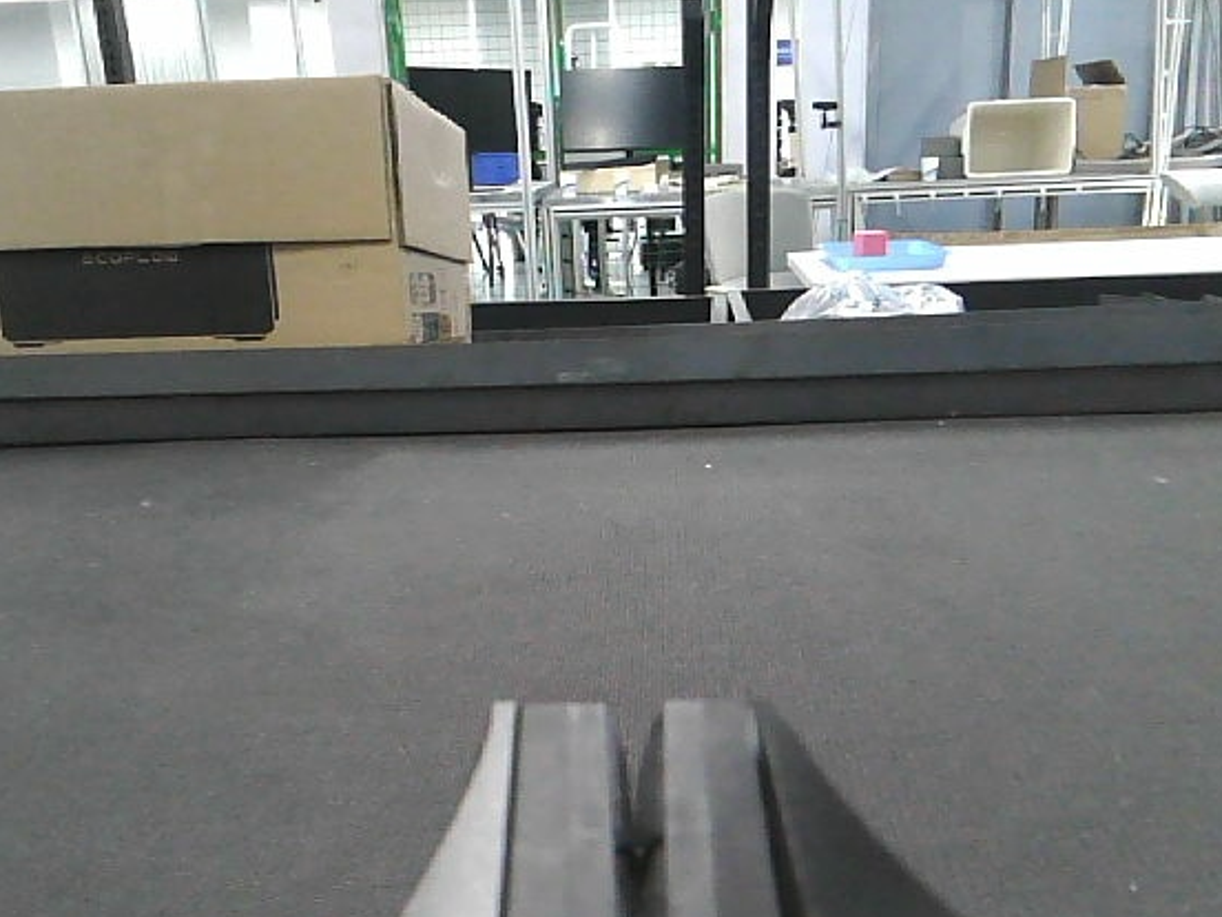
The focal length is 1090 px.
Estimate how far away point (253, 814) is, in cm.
42.0
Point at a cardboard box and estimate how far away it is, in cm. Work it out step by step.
Pixel: (222, 215)
Edges: (190, 85), (199, 348)
Span in the image = √((199 − 190)² + (348 − 85)²) = 263 px
Actual span ≈ 21.1 cm
Distance = focal length × actual span ÷ span in the image = 1090 × 21.1 ÷ 263 = 87.4 cm
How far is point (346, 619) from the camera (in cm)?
58.2
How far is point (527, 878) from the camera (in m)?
0.088
